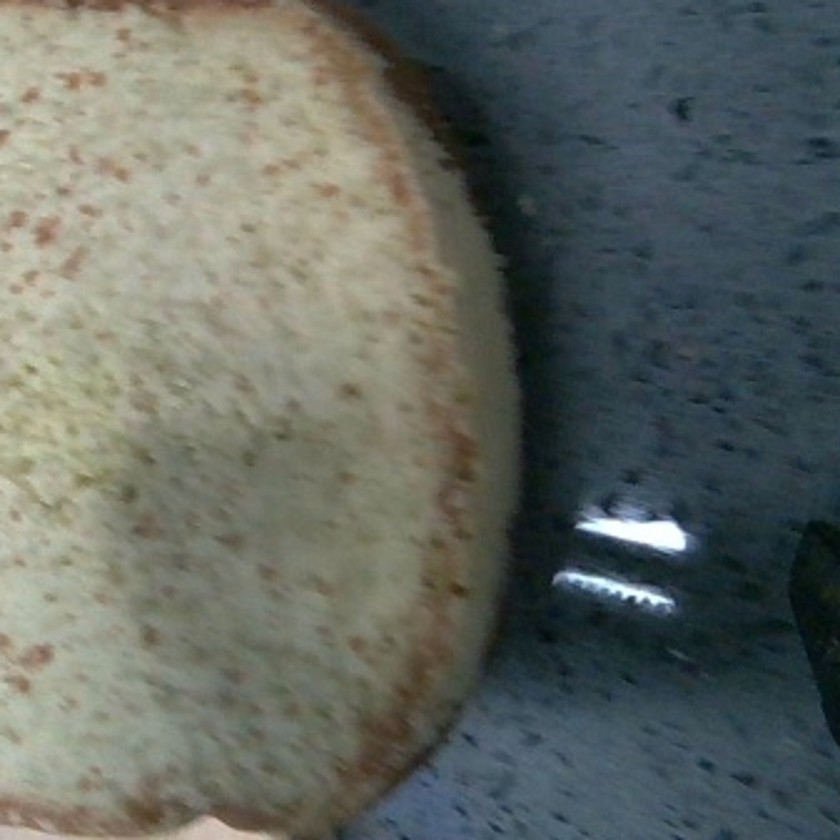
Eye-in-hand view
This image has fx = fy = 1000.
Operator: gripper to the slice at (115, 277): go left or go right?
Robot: left
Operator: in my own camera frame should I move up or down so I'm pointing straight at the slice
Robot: up
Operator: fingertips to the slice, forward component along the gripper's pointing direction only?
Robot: 1.1 in
